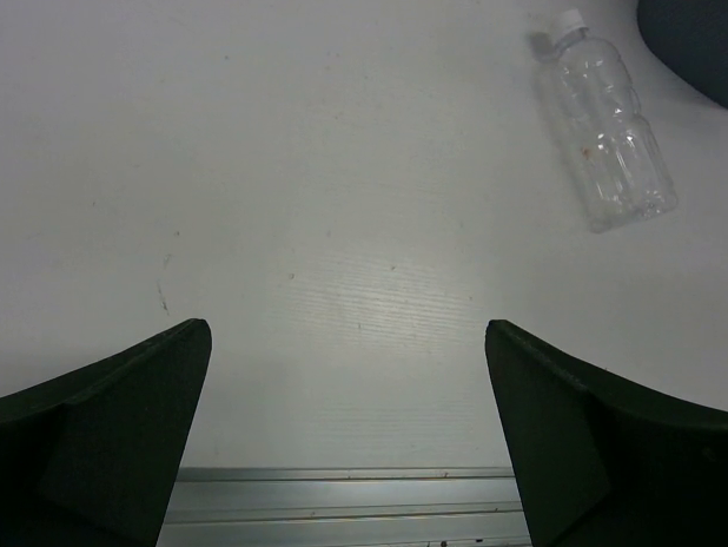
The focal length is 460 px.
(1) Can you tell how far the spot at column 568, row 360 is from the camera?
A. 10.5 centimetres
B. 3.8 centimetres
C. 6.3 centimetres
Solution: A
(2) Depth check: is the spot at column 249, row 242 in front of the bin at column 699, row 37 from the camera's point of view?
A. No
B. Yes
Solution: B
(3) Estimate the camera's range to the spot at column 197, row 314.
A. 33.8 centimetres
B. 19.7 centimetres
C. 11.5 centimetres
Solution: A
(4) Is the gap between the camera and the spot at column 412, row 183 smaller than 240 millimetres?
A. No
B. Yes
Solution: A
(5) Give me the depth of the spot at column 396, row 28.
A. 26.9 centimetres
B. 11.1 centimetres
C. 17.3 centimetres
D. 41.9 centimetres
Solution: D
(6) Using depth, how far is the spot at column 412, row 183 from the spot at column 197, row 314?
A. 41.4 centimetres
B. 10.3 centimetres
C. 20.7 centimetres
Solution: C
